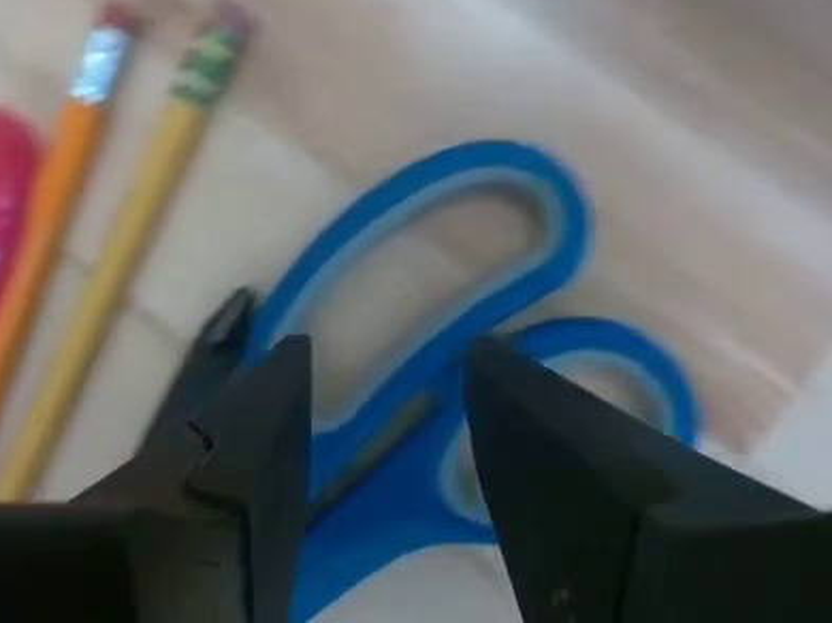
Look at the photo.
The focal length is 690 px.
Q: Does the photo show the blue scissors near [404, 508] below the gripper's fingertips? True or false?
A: True
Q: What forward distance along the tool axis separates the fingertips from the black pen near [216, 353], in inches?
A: 0.9
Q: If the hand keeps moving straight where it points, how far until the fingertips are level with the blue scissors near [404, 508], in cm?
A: 0.5
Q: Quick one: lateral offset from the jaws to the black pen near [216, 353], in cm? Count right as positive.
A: -3.1
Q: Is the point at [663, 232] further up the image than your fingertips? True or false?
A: True
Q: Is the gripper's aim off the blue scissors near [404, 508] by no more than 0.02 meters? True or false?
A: False
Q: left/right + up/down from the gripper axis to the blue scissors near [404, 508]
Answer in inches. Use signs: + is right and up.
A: [0.2, -1.3]
